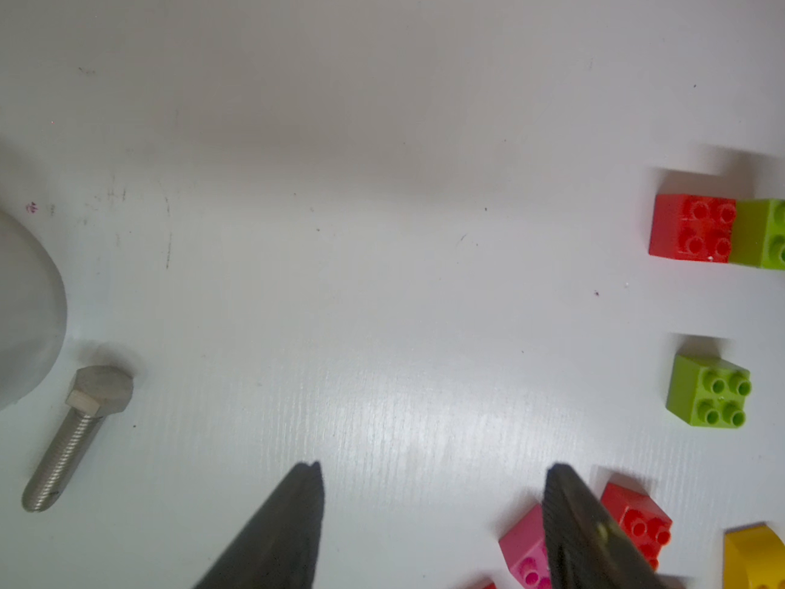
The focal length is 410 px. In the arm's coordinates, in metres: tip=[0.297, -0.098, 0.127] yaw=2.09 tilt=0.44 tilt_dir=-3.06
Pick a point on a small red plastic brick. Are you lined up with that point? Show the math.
Small red plastic brick: pixel (692, 219)
Going straight down, the gripper lands at: (389, 342)
Offset right in the picture ≈ 0.154 m
Offset up in the picture ≈ 0.058 m
Picture right, in the arm's axes = (cos(yaw), sin(yaw)) = (cos(2.09), sin(2.09)) = (-0.496, 0.868)
Picture up, in the arm's axes = (-sin(yaw), cos(yaw)) = (-0.868, -0.496)
Move = offset right · picture right + offset up · picture up = 0.154 · (-0.496, 0.868) + 0.058 · (-0.868, -0.496) = (-0.127, 0.105) m
Goal = tip + move = (0.297, -0.098) + (-0.127, 0.105) = (0.170, 0.007) m
Length of the move = √((-0.127)² + 0.105²) = 0.165 m
Lined up (within 0.02 m)? 0.165 ≥ 0.02, so no
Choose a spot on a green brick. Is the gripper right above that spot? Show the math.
Green brick: pixel (708, 383)
Going straight down, the gripper lands at: (389, 342)
Offset right in the picture ≈ 0.169 m
Offset up in the picture ≈ -0.024 m
Picture right, in the arm's axes = (cos(yaw), sin(yaw)) = (cos(2.09), sin(2.09)) = (-0.496, 0.868)
Picture up, in the arm's axes = (-sin(yaw), cos(yaw)) = (-0.868, -0.496)
Move = offset right · picture right + offset up · picture up = 0.169 · (-0.496, 0.868) + (-0.024) · (-0.868, -0.496) = (-0.063, 0.159) m
Goal = tip + move = (0.297, -0.098) + (-0.063, 0.159) = (0.234, 0.061) m
Length of the move = √((-0.063)² + 0.159²) = 0.171 m
Lined up (within 0.02 m)? 0.171 ≥ 0.02, so no
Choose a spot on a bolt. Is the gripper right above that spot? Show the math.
Bolt: pixel (102, 386)
Going straight down, the gripper lands at: (389, 342)
Offset right in the picture ≈ -0.126 m
Offset up in the picture ≈ -0.010 m
Picture right, in the arm's axes = (cos(yaw), sin(yaw)) = (cos(2.09), sin(2.09)) = (-0.496, 0.868)
Picture up, in the arm's axes = (-sin(yaw), cos(yaw)) = (-0.868, -0.496)
Move = offset right · picture right + offset up · picture up = -0.126 · (-0.496, 0.868) + (-0.010) · (-0.868, -0.496) = (0.071, -0.104) m
Goal = tip + move = (0.297, -0.098) + (0.071, -0.104) = (0.368, -0.202) m
Length of the move = √(0.071² + (-0.104)²) = 0.126 m
Lined up (within 0.02 m)? 0.126 ≥ 0.02, so no
